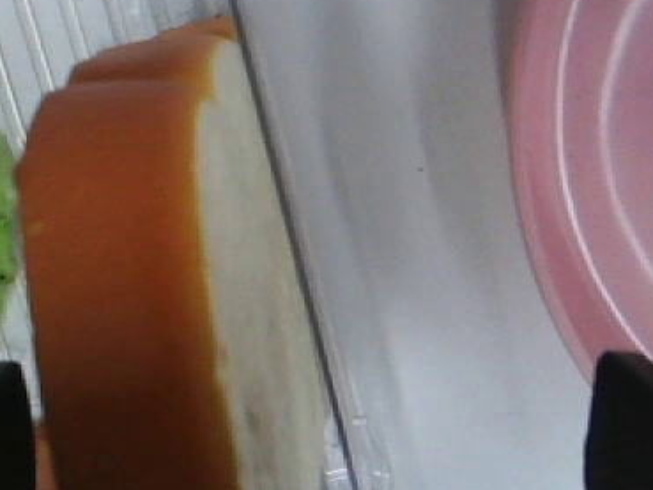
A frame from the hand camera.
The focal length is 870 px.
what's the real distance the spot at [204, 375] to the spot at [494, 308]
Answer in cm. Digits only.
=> 14.9
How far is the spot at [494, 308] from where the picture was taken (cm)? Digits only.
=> 22.9
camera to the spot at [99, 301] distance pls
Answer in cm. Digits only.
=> 9.0
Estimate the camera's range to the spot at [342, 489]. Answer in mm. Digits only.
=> 243
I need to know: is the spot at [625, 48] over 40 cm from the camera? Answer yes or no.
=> no
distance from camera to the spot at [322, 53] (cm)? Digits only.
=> 21.5
